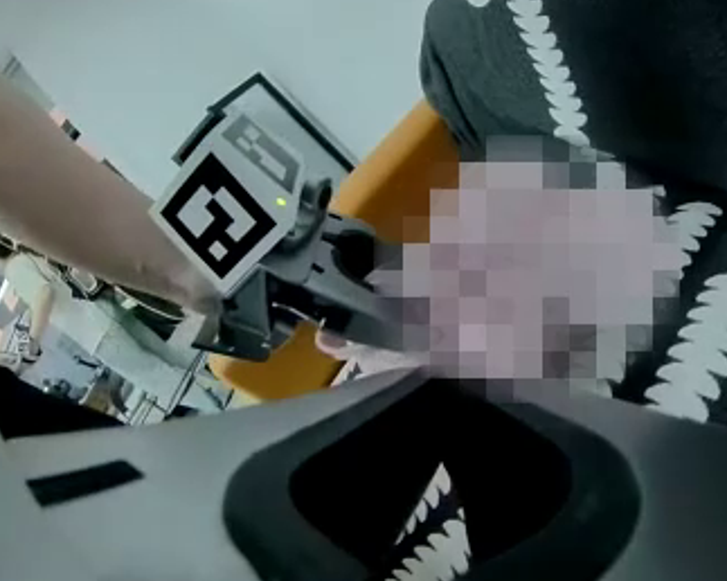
Please tell me the depth of the spot at pixel <361, 336> as seen from the camera. Use centimeters. Just the number.
21.6
Could you check which is nearer to the camera, the spot at pixel <453, 86> or the spot at pixel <377, 37>?
spot at pixel <453, 86>
Need depth of the spot at pixel <482, 86> from the camera. Use centimeters. Just the number.
36.1
Let me know the depth of the spot at pixel <304, 282>. Use centimeters. Just the number.
20.0
How far does the spot at pixel <304, 282> sit from the spot at pixel <453, 86>? Use centimeters. Just the number.
39.3
Given the spot at pixel <413, 183> and the spot at pixel <331, 95>, return the one farther from the camera.
spot at pixel <331, 95>
